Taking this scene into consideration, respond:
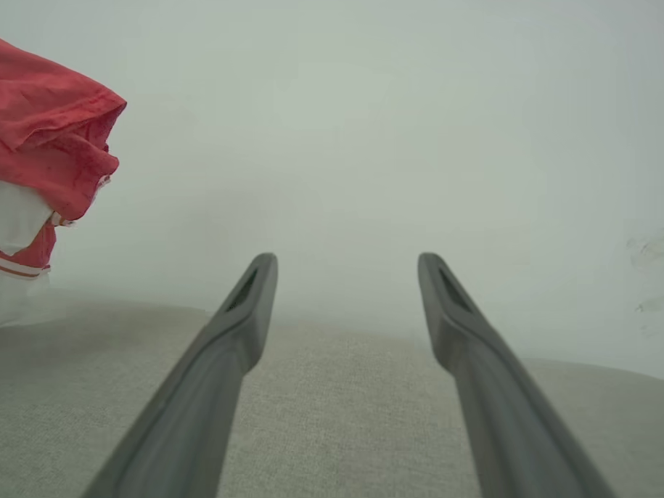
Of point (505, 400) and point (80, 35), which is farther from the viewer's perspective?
point (80, 35)

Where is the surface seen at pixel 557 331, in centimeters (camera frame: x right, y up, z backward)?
(37.0, -13.5, -56.1)

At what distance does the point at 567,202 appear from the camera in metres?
0.50

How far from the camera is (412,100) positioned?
508mm

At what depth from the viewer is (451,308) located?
82 mm

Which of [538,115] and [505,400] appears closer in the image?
[505,400]

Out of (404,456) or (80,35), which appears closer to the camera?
(404,456)

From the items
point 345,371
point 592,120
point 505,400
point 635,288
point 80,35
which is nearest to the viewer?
point 505,400

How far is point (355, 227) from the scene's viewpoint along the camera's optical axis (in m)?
0.58

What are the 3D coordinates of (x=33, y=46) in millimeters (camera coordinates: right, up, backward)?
(-525, 356, -601)

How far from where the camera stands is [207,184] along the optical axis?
0.61 m

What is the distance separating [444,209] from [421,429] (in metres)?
0.34

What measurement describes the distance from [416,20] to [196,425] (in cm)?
55.9

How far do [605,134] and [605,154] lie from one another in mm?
27

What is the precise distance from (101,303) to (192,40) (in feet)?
1.37

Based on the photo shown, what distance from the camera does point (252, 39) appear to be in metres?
0.53

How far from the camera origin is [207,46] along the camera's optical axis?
546mm

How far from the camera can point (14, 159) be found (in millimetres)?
270

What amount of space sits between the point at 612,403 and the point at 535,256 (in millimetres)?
245

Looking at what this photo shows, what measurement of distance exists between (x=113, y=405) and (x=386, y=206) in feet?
1.40

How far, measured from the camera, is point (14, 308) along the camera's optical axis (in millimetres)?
386

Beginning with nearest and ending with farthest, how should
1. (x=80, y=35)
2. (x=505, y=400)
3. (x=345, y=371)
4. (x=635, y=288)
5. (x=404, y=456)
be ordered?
(x=505, y=400), (x=404, y=456), (x=345, y=371), (x=635, y=288), (x=80, y=35)

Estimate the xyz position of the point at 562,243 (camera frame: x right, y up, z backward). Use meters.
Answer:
(0.351, 0.008, -0.521)
